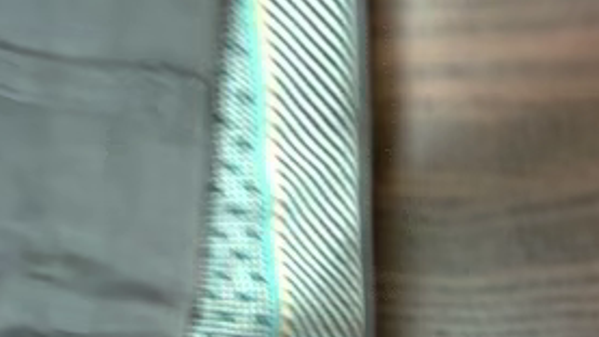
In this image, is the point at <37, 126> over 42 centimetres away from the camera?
nope
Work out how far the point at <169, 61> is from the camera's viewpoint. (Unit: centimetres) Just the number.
17.8
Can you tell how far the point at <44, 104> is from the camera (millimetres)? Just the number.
193
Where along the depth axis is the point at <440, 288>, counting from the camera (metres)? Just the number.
0.175
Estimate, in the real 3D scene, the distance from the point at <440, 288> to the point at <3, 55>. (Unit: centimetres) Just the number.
13.4
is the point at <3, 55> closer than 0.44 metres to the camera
yep
